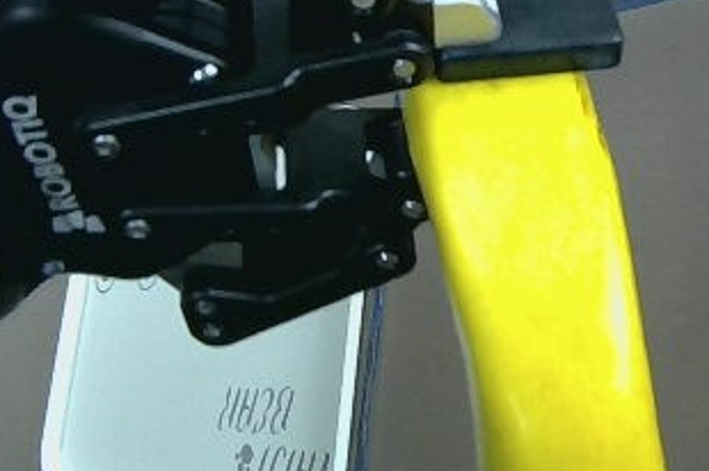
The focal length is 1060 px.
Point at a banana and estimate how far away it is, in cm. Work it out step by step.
Location: (511, 158)
Endpoints: (472, 388), (645, 356)
Apparent size = √((645 − 472)² + (388 − 356)²) = 176 px
Physical size ≈ 3.5 cm
Distance = focal length × physical size ÷ apparent size = 1060 × 3.5 ÷ 176 = 21.1 cm
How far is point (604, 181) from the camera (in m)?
0.215
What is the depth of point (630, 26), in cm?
55.9
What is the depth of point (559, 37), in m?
0.215
